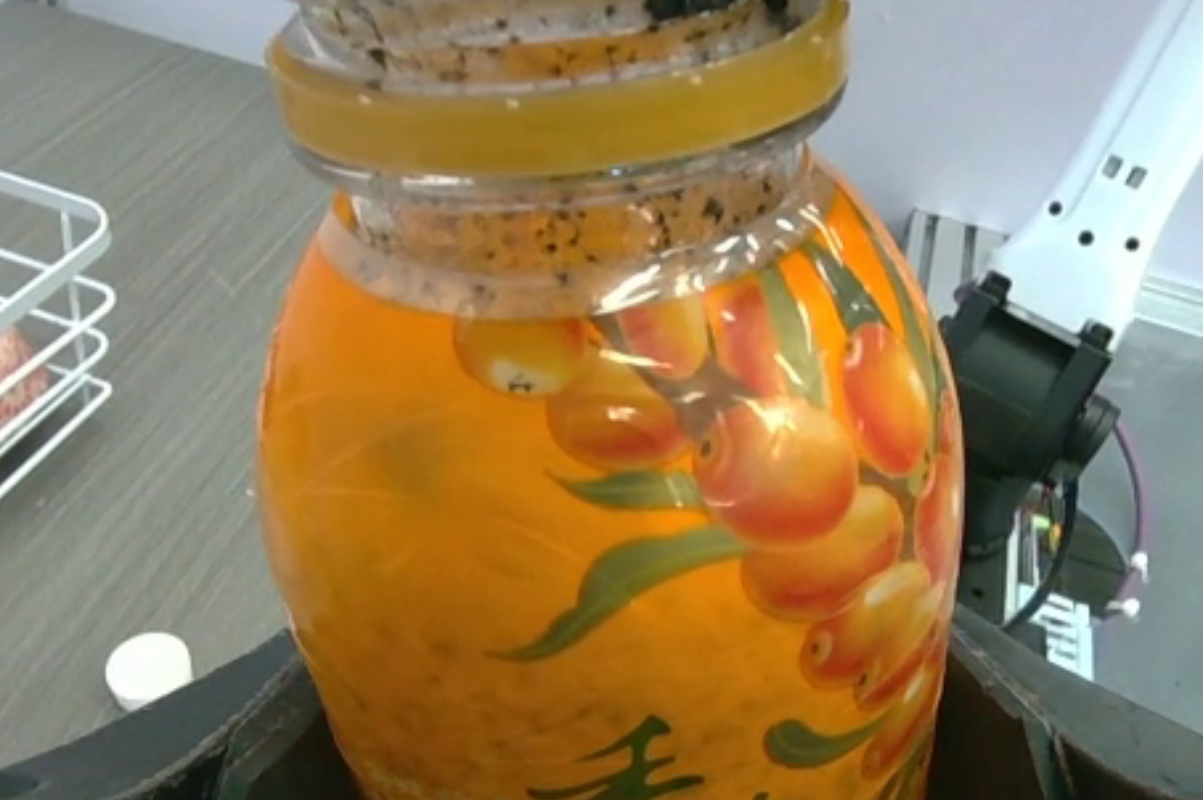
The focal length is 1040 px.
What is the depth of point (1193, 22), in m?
0.399
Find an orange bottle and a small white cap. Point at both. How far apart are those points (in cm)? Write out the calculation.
Orange bottle: pixel (610, 427), depth ≈ 7.1 cm
Small white cap: pixel (152, 660), depth ≈ 41.9 cm
Gap in the image plane ≈ 22.3 cm
Depth gap = 41.9 - 7.1 = 34.8 cm
Distance = √(gap in the image plane² + depth gap²) = √(22.3² + 34.8²) = 41.3 cm
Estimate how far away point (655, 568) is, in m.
0.073
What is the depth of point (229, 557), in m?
0.475
